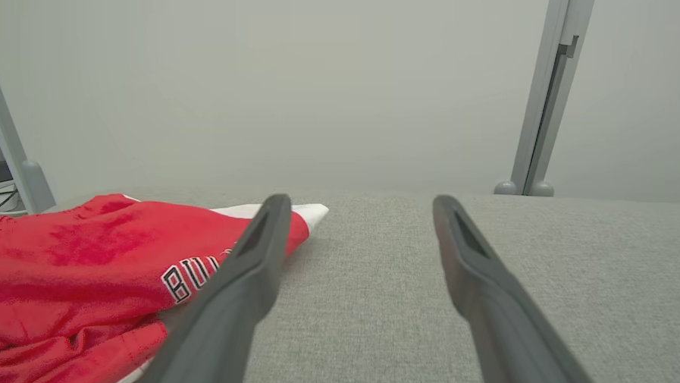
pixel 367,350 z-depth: 0.219 m
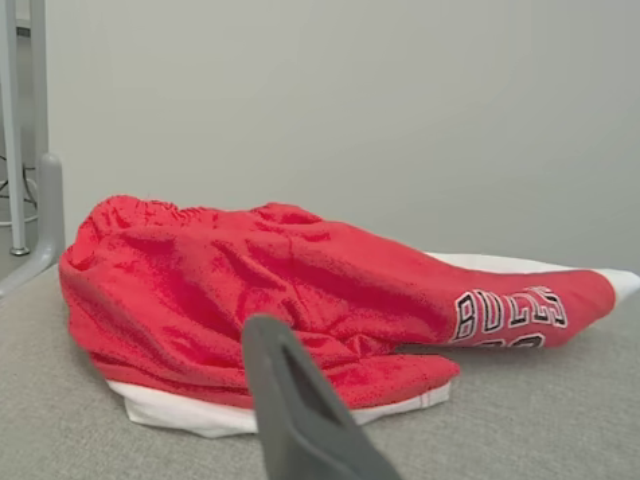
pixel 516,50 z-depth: 0.747 m
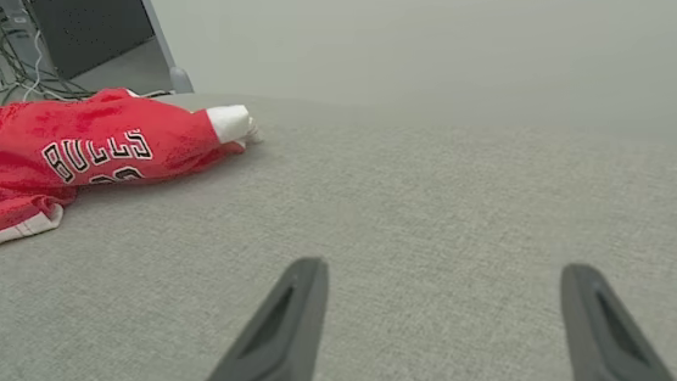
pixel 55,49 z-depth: 2.131 m
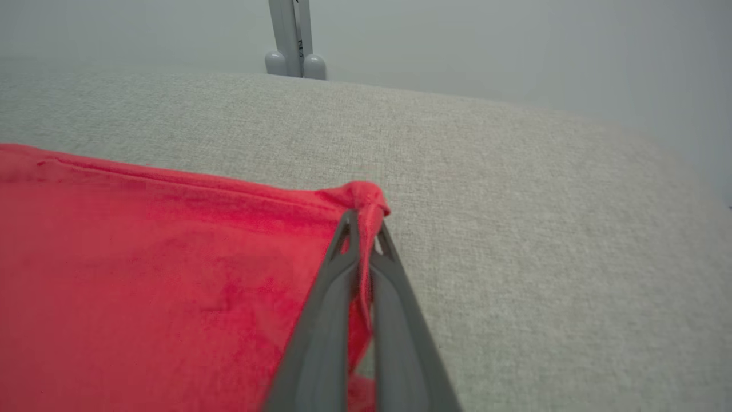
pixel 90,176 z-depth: 0.146 m
